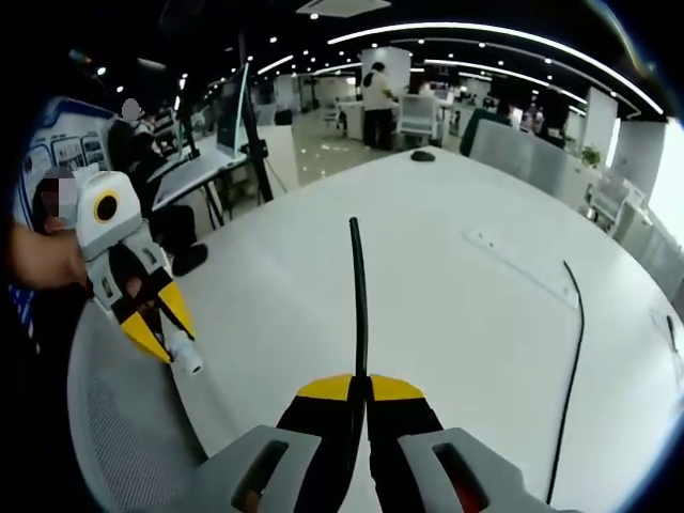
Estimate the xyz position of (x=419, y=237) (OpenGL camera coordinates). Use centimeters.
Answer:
(13.3, 5.6, -43.5)

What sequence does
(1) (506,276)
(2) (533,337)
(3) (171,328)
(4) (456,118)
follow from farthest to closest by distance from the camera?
(4) (456,118) → (1) (506,276) → (3) (171,328) → (2) (533,337)

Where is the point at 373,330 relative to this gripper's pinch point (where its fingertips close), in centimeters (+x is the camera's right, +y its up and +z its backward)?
(2.4, -2.6, -16.9)

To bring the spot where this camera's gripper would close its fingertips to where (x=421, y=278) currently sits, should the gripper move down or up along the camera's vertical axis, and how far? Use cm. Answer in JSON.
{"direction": "up", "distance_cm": 4.1}

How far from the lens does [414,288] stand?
34.4cm

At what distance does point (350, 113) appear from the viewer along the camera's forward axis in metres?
3.37

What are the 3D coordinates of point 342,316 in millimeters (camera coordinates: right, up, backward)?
(-14, -72, -312)

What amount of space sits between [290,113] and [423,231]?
513.9cm

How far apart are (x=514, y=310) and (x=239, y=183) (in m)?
2.88

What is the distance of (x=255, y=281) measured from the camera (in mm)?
367

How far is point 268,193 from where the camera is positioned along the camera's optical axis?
0.70 m

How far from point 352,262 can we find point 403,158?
60.8 centimetres

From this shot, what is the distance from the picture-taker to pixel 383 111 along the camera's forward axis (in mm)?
2784

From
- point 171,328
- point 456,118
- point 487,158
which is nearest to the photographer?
point 171,328

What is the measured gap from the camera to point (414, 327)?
294 mm

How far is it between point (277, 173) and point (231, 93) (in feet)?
4.81

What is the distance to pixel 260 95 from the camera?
341.7 cm

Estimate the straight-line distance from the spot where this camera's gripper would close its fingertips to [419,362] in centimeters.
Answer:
16.4

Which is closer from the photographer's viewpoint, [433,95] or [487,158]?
[487,158]

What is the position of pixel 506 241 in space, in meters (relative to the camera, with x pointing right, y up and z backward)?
(0.343, 0.055, -0.420)

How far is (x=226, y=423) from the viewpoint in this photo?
0.642 ft

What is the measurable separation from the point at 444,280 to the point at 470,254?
9.8 centimetres

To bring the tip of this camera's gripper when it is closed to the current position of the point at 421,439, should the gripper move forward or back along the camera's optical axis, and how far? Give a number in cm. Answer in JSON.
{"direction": "back", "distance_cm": 7.6}

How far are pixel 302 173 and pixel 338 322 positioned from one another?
2.73 meters

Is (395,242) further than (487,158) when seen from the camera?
No

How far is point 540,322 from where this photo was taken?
10.65 inches

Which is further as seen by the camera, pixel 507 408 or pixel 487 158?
pixel 487 158
